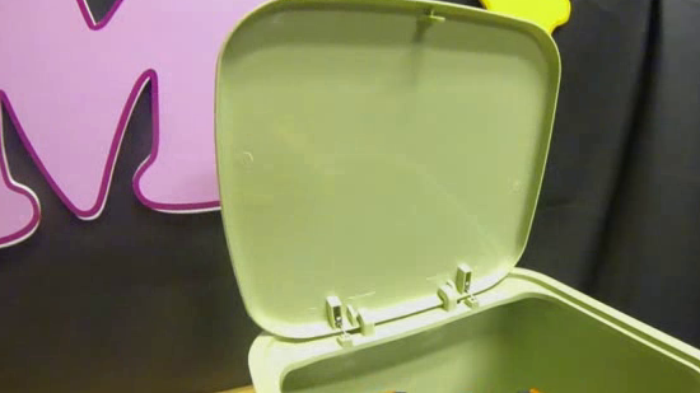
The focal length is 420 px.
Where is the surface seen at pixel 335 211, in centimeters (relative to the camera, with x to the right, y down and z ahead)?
(-0.8, 0.9, 20.8)

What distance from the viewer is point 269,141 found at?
18.3cm

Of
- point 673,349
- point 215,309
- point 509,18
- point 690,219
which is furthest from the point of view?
point 690,219

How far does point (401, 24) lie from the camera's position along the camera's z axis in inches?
7.19

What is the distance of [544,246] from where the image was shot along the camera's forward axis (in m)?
0.573

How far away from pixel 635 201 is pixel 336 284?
639 mm

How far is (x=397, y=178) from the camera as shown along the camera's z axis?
8.43 inches

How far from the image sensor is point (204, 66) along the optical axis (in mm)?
309

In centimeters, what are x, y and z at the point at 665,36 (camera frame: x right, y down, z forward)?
(53.2, -34.5, 51.2)

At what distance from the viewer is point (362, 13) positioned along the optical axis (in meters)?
0.174

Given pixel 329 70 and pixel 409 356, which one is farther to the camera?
pixel 409 356

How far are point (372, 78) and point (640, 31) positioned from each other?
62.0cm

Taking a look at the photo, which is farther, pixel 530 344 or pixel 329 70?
pixel 530 344

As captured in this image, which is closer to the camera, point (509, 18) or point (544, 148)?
point (509, 18)

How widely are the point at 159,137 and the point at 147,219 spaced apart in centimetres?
7.9

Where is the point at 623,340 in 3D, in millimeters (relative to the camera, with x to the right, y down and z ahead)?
(149, 94, 178)

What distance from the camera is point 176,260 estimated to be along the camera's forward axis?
355mm

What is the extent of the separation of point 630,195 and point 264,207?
68.0cm

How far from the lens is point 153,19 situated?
273 millimetres

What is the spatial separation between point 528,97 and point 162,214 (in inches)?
12.15

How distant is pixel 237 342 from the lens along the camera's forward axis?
420mm

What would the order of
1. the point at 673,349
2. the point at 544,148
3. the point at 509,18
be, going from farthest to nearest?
the point at 544,148 > the point at 509,18 > the point at 673,349

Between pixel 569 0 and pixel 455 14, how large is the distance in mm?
384
